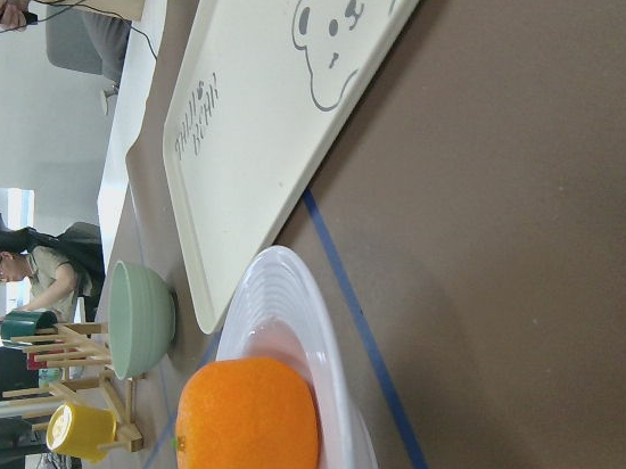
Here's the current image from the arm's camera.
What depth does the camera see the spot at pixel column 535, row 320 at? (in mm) 196
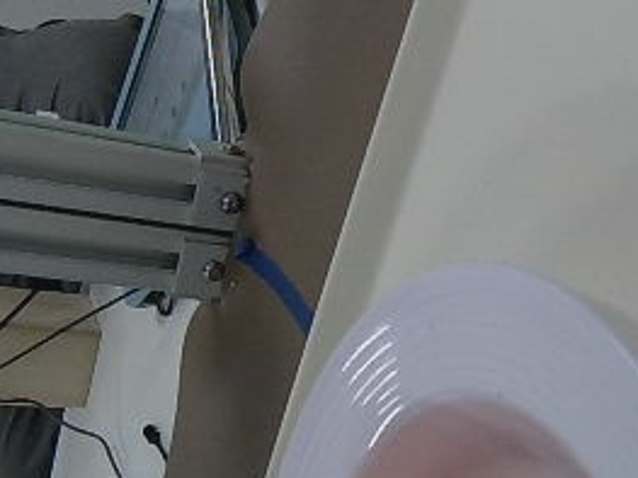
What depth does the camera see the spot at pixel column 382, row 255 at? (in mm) 368
